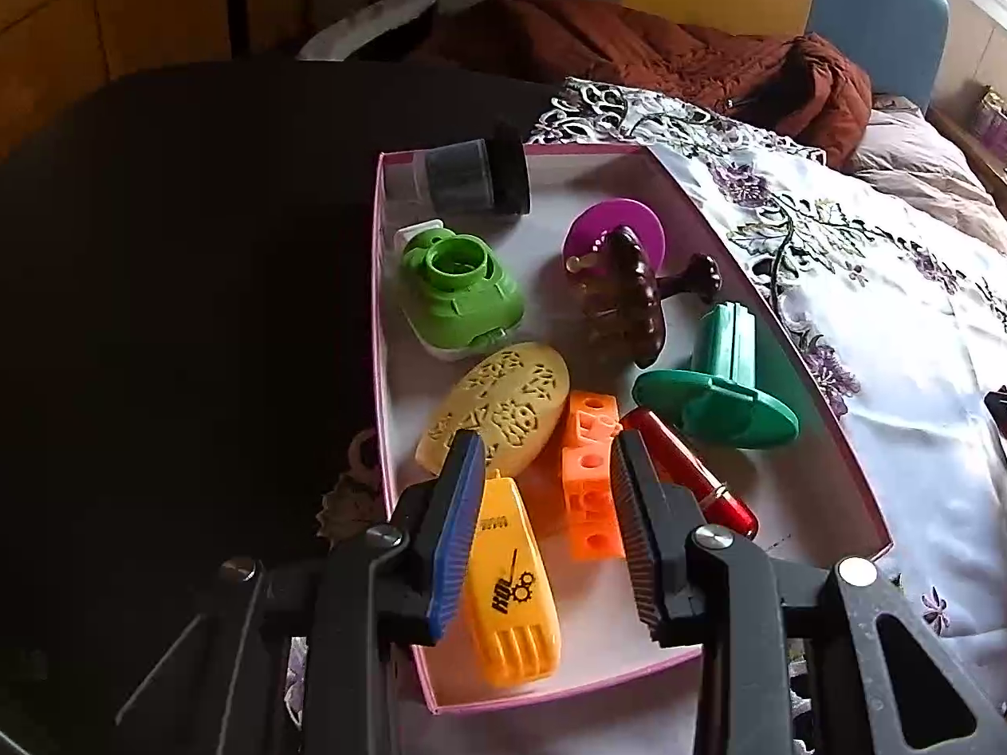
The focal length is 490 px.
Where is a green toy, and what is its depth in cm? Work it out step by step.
Location: (462, 300)
Endpoints: (410, 325), (497, 259)
Apparent size = sqrt((497 - 410)^2 + (325 - 259)^2) = 109 px
Actual size ≈ 4.8 cm
Distance = focal length * actual size / apparent size = 490 * 4.8 / 109 = 21.6 cm
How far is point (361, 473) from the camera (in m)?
0.181
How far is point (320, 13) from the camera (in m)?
1.105
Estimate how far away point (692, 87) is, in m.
0.627
